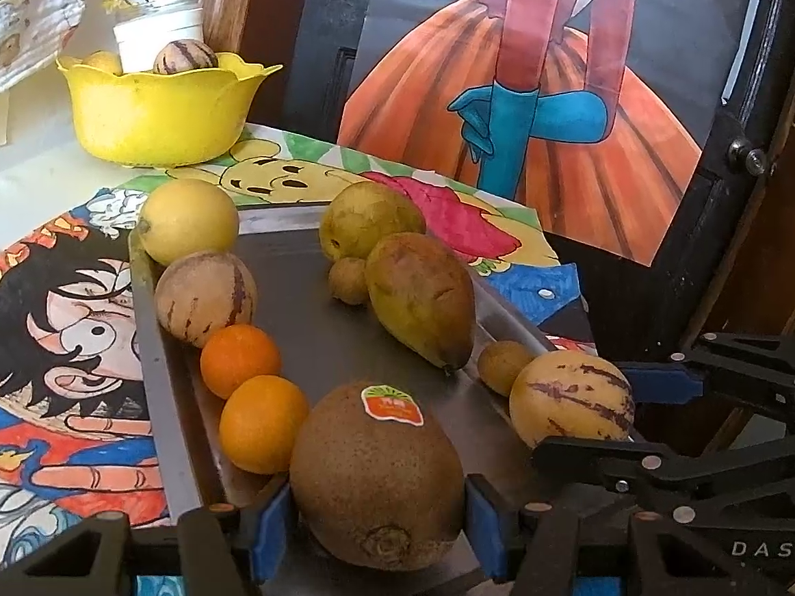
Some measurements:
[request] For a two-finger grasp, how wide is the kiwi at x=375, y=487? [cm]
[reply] Approximately 4.8 centimetres
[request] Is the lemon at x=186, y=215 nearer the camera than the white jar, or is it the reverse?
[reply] The lemon
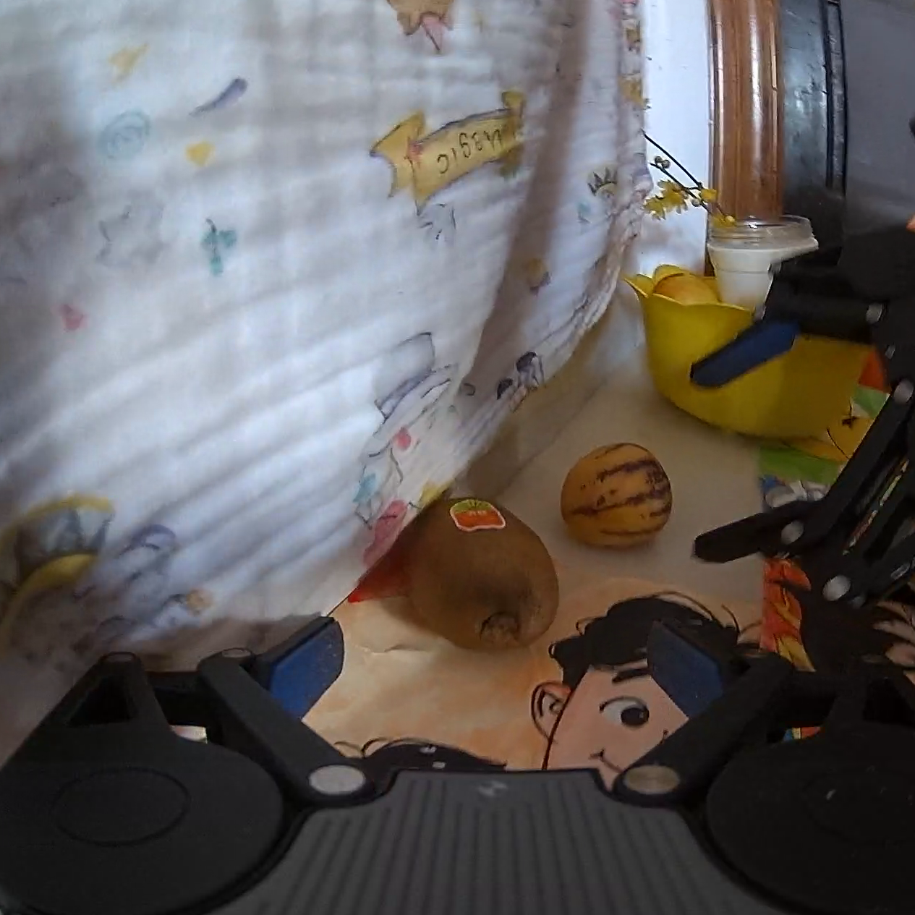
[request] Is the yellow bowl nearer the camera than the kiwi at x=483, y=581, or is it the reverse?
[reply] The kiwi
